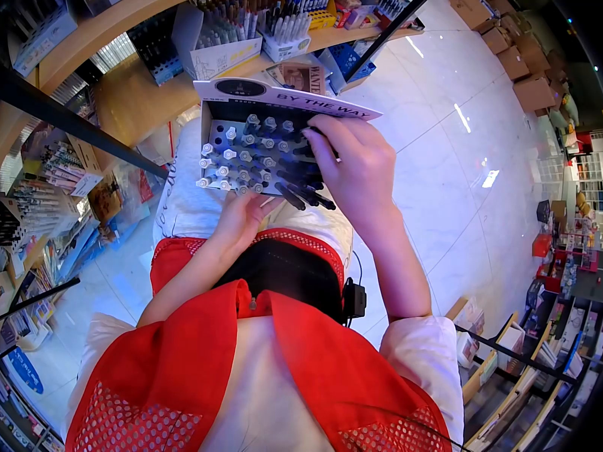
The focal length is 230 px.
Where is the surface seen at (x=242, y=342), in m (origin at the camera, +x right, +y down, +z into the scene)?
(-0.057, 0.116, 0.205)

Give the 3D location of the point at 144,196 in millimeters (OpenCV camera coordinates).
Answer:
(-596, -116, 734)

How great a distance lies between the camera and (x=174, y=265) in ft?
1.230

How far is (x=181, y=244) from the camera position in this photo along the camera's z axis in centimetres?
37.8

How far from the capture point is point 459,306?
1279 mm

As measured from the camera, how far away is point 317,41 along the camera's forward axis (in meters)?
0.507

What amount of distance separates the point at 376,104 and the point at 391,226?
46.08 inches

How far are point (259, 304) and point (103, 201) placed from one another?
0.891m

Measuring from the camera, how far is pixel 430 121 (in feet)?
4.124

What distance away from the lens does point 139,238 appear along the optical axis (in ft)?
2.692

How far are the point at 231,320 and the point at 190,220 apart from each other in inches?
9.34

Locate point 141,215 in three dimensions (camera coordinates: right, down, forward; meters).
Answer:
(-0.621, -0.043, 0.747)

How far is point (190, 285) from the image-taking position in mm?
298

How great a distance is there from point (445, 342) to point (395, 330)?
2.93 inches

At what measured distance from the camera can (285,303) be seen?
250 mm

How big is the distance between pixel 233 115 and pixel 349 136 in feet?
0.552

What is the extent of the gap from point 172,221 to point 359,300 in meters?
0.424

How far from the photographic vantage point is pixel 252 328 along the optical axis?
22.3 centimetres
